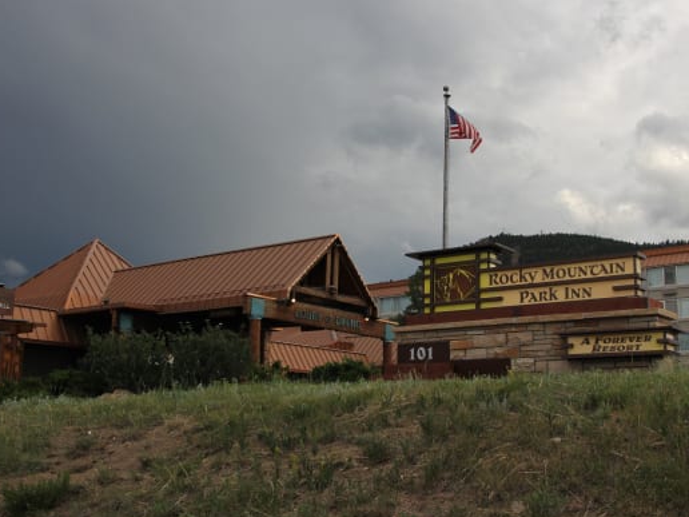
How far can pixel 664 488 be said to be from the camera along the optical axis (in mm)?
7215

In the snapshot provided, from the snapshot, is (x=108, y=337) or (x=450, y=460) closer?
(x=450, y=460)

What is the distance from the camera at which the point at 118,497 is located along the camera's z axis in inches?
373

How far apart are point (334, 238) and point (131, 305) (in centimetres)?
678

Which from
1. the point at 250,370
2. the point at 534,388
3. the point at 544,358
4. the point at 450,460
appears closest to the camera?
the point at 450,460

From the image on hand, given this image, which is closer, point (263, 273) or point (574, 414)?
point (574, 414)

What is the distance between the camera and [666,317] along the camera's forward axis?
17.1 metres

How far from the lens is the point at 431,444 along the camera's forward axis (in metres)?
9.18

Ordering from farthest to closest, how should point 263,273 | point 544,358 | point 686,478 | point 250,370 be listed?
point 263,273
point 250,370
point 544,358
point 686,478

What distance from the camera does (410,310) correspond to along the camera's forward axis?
188ft

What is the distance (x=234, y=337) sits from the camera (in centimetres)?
2261

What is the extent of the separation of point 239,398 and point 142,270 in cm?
2131

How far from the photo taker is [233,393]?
13.5 metres

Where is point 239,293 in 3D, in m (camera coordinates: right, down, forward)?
(-3.20, 1.06, 27.52)

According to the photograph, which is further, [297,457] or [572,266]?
[572,266]

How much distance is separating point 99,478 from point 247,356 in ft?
39.4

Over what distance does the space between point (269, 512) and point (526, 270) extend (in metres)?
11.2

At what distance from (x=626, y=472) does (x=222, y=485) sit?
159 inches

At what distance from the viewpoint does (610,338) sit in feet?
55.2

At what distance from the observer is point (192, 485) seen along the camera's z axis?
9386 millimetres

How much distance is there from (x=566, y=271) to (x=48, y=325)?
62.5 ft

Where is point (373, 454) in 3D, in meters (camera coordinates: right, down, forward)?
(0.30, 2.02, 9.15)

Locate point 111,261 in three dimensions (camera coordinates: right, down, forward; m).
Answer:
(-8.93, 0.11, 34.81)
